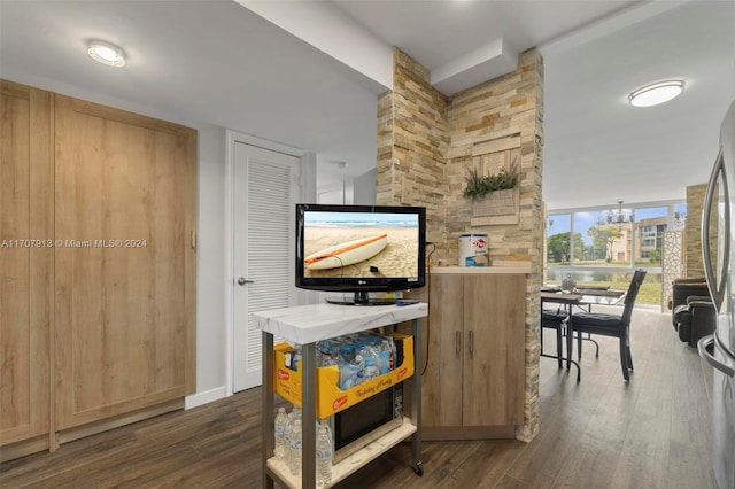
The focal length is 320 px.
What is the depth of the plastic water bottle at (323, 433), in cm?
140.2
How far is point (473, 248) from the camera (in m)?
2.18
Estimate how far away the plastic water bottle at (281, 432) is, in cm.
150.1
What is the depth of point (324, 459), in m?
1.37
